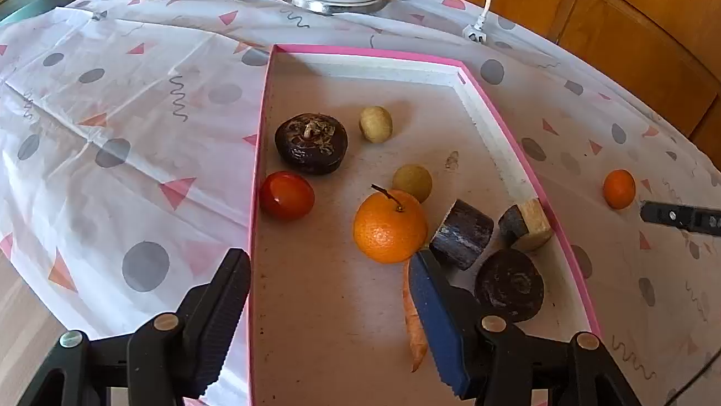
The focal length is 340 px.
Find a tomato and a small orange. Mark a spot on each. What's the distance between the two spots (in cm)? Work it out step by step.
Tomato: at (286, 196), depth: about 18.4 cm
Small orange: at (390, 220), depth: about 16.8 cm
Gap in the image plane: about 5.5 cm
Depth gap = 18.4 - 16.8 = 1.6 cm
Distance = sqrt(gap in the image plane^2 + depth gap^2) = sqrt(5.5^2 + 1.6^2) = 5.7 cm
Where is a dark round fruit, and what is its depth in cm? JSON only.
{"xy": [510, 288], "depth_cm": 15.7}
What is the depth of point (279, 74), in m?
0.30
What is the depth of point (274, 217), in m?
0.20
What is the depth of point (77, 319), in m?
0.16
